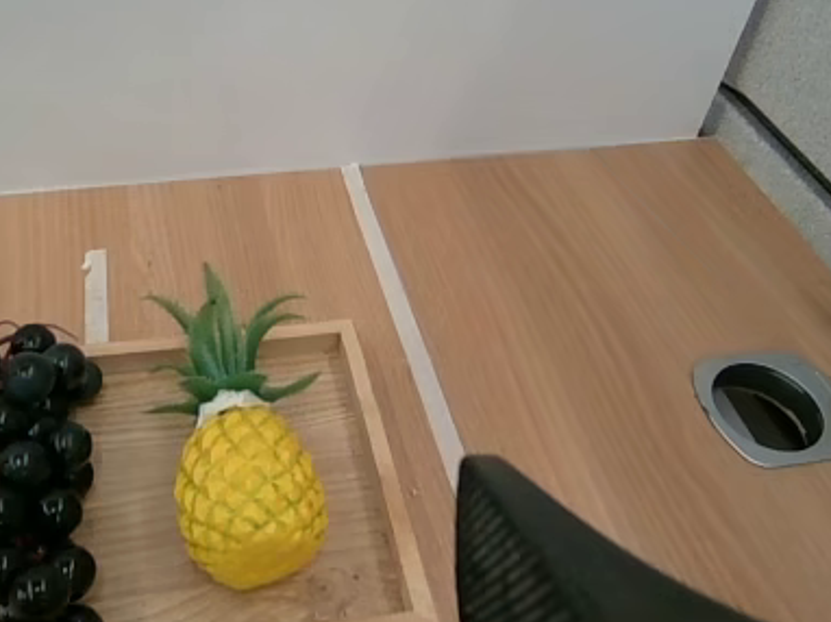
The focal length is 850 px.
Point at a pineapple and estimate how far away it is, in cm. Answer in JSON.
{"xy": [251, 494], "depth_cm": 30.9}
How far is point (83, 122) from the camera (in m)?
0.497
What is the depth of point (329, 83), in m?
0.510
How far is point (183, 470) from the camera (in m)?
0.331
